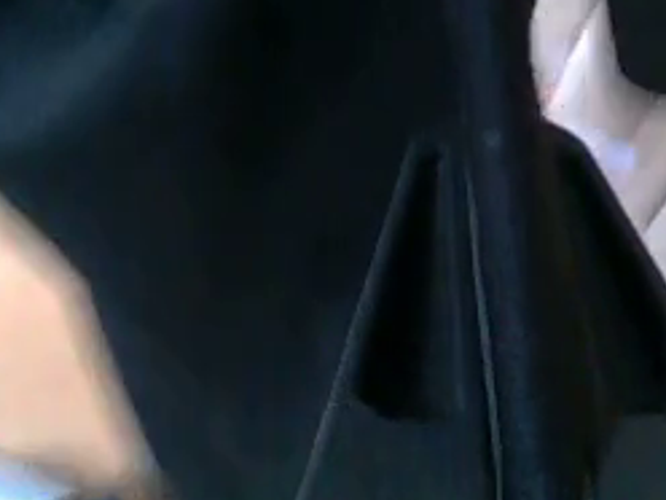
Can you tell how far the surface at (44,409) is from the camera, in centimeters? Roughly 111.5 cm.
Give me the direct distance from the surface at (25,299) to the surface at (49,361). In centimeters, please. Roughly 9.4 cm.
Let me know the depth of the surface at (25,299). In centimeters, please. Roughly 117.6 cm.
Which of the surface at (635,30) and the surface at (89,458) is at the greater distance from the camera? The surface at (89,458).
